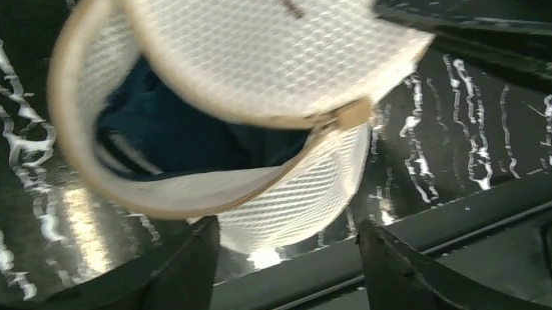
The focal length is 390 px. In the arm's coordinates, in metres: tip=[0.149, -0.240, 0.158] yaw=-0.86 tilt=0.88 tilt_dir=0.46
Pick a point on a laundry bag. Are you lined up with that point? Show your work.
Laundry bag: at (295, 198)
Where the gripper would land if lowered vertically: (233, 197)
Offset right in the picture ≈ 0.018 m
Offset up in the picture ≈ 0.007 m
Picture right, in the arm's axes = (cos(yaw), sin(yaw)) = (cos(-0.86), sin(-0.86)) = (0.652, -0.758)
Picture up, in the arm's axes = (-sin(yaw), cos(yaw)) = (0.758, 0.652)
Move = offset right * picture right + offset up * picture up = 0.018 * (0.652, -0.758) + 0.007 * (0.758, 0.652) = (0.017, -0.009) m
Target = tip + move = (0.149, -0.240) + (0.017, -0.009) = (0.166, -0.249) m
Length of the move = sqrt(0.017^2 + (-0.009)^2) = 0.019 m
Lined up (within 0.02 m)? 0.019 < 0.02, so yes
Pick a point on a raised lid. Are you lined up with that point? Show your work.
Raised lid: at (273, 23)
Where the gripper would land if lowered vertically: (233, 197)
Offset right in the picture ≈ -0.003 m
Offset up in the picture ≈ 0.083 m
Picture right, in the arm's axes = (cos(yaw), sin(yaw)) = (cos(-0.86), sin(-0.86)) = (0.652, -0.758)
Picture up, in the arm's axes = (-sin(yaw), cos(yaw)) = (0.758, 0.652)
Move = offset right * picture right + offset up * picture up = -0.003 * (0.652, -0.758) + 0.083 * (0.758, 0.652) = (0.061, 0.056) m
Target = tip + move = (0.149, -0.240) + (0.061, 0.056) = (0.210, -0.184) m
Length of the move = sqrt(0.061^2 + 0.056^2) = 0.083 m
Lined up (within 0.02 m)? 0.083 >= 0.02, so no
